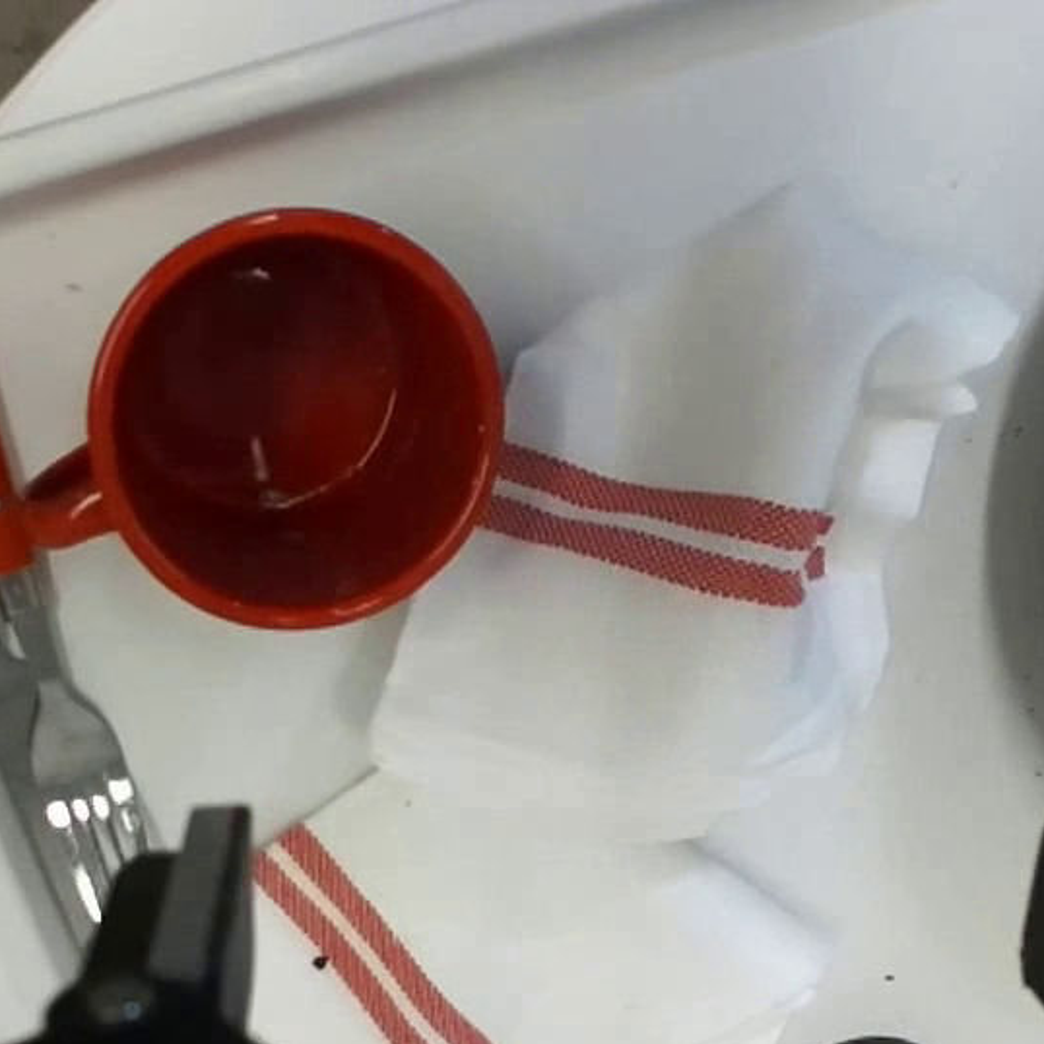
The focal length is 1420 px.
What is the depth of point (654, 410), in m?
0.355
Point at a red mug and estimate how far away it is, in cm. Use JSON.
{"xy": [293, 420], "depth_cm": 37.1}
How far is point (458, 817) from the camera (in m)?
0.432
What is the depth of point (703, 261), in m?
0.345
